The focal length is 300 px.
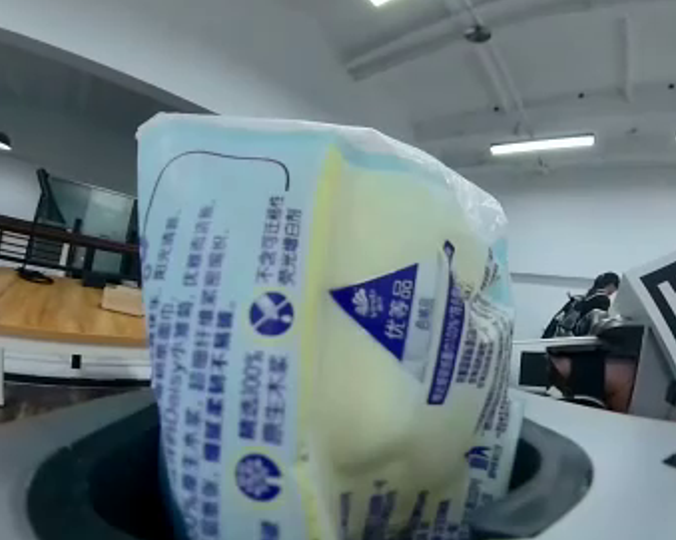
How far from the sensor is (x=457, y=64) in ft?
9.542

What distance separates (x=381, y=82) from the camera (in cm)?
343.6

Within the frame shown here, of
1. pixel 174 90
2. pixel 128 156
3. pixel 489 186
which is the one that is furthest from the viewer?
pixel 128 156

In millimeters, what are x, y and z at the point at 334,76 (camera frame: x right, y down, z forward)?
(-22, -2156, 2960)

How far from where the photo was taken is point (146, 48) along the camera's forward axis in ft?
5.201

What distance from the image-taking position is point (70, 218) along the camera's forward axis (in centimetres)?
589.5

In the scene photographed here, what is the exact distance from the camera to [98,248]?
1.665 metres

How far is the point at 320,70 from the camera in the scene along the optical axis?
280.5 cm

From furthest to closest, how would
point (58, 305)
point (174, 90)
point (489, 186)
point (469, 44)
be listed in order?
point (489, 186), point (469, 44), point (174, 90), point (58, 305)

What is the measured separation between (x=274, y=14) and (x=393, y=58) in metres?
1.390

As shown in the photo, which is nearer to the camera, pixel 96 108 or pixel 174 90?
pixel 174 90

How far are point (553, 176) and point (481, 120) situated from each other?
1.545 meters

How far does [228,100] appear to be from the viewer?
2.133 metres

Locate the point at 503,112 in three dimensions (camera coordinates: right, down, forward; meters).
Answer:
(2.247, -2.049, 3.445)

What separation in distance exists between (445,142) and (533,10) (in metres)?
2.329

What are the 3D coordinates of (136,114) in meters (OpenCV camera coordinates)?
(-3.782, -2.874, 4.504)

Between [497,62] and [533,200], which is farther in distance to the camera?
[533,200]

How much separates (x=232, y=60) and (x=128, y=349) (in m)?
2.443

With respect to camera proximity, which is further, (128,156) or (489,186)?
(128,156)

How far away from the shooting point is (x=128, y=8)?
55.47 inches

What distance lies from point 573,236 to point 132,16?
5733 millimetres

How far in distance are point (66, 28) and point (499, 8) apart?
3473mm

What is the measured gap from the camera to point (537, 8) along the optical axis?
185.0 centimetres
